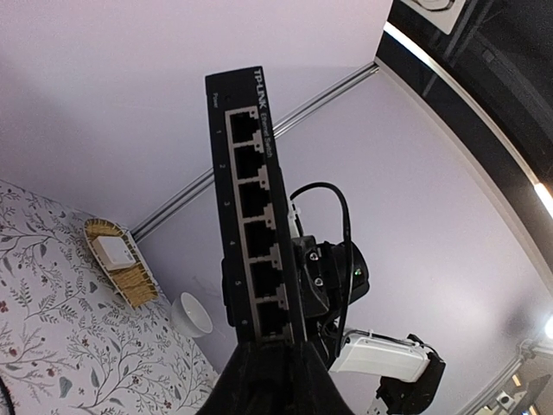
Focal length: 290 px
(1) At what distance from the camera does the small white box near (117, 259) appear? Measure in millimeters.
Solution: about 540 millimeters
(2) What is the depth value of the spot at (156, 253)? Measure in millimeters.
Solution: about 815 millimeters
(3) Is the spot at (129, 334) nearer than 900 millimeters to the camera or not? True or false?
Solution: true
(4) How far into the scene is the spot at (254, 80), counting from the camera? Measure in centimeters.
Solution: about 11.3 centimeters
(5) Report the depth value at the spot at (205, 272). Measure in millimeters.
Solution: about 788 millimeters
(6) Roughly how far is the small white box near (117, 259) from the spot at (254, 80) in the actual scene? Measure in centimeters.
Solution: about 55.4 centimeters
